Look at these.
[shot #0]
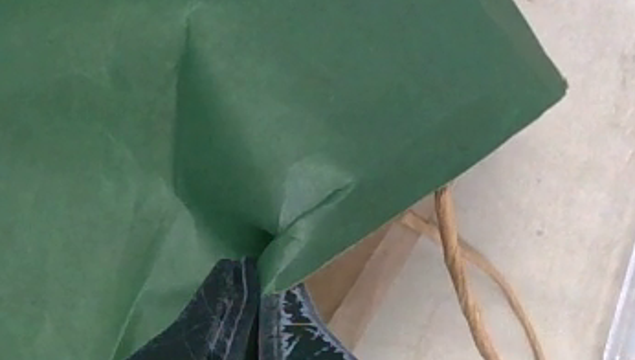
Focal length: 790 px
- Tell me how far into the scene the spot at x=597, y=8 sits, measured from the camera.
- Relative to the camera, the spot at x=597, y=8 sits at a depth of 35.7 centimeters.
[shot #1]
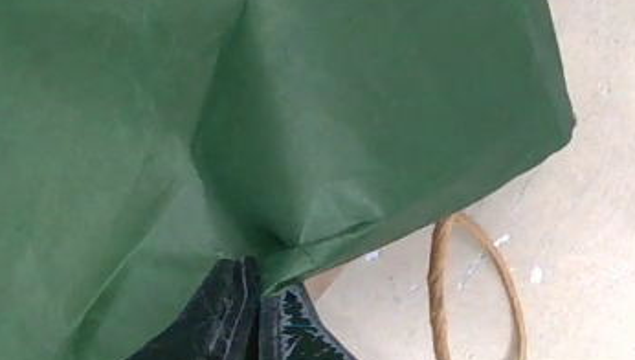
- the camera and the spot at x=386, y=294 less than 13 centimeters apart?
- no
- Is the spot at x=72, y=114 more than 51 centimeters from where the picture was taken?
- no
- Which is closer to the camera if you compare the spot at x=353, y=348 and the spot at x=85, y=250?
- Of the spot at x=85, y=250 and the spot at x=353, y=348, the one nearer the lens is the spot at x=85, y=250.
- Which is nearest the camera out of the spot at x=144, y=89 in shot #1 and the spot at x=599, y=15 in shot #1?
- Of the spot at x=144, y=89 in shot #1 and the spot at x=599, y=15 in shot #1, the one in front from the camera's view is the spot at x=144, y=89 in shot #1.
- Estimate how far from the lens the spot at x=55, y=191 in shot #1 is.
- The z-distance from the camera to the spot at x=55, y=191 in shot #1 is 25.3 centimeters.
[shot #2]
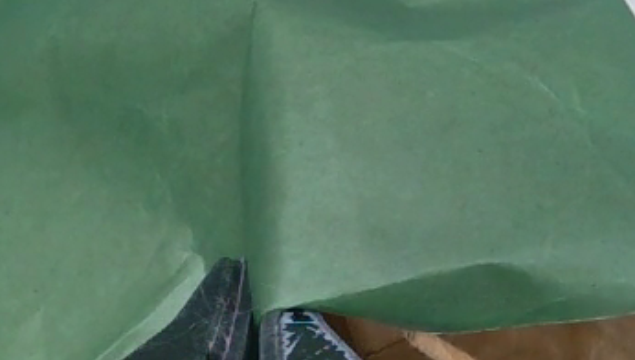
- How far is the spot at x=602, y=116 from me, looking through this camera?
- The spot at x=602, y=116 is at a depth of 15.5 centimeters.
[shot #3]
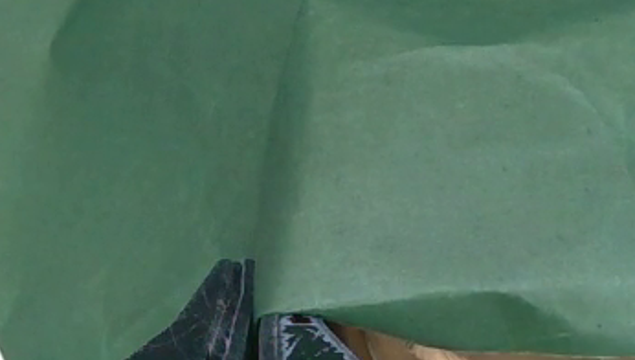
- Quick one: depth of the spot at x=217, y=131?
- In this image, the depth of the spot at x=217, y=131 is roughly 18.6 centimeters.
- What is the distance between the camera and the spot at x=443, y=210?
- The z-distance from the camera to the spot at x=443, y=210 is 13.4 centimeters.
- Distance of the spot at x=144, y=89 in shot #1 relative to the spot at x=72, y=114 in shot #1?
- The vector from the spot at x=72, y=114 in shot #1 to the spot at x=144, y=89 in shot #1 has a length of 2.5 centimeters.
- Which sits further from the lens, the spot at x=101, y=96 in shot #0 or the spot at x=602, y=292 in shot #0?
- Between the spot at x=602, y=292 in shot #0 and the spot at x=101, y=96 in shot #0, the greater distance from the camera belongs to the spot at x=602, y=292 in shot #0.
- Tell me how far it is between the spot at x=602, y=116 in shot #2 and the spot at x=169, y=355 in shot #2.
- Measured in 3D, the distance from the spot at x=602, y=116 in shot #2 to the spot at x=169, y=355 in shot #2 is 10.0 centimeters.
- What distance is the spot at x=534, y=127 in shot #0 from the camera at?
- The spot at x=534, y=127 in shot #0 has a depth from the camera of 34.9 centimeters.
